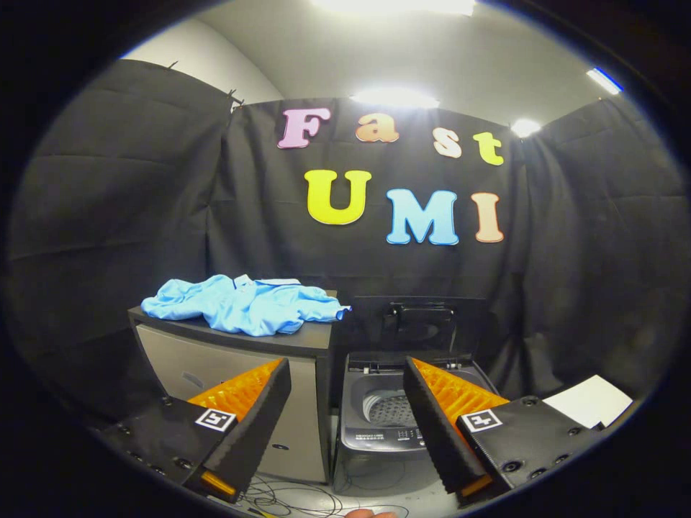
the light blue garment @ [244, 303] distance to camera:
372 millimetres.
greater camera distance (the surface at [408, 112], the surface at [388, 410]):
The surface at [408, 112].
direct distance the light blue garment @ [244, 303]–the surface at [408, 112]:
1373 millimetres.
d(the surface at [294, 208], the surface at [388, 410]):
992 millimetres.
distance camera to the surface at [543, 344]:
780 millimetres.
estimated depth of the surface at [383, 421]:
413 millimetres.
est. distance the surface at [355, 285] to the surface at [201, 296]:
775 millimetres.
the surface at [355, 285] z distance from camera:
1088 millimetres.
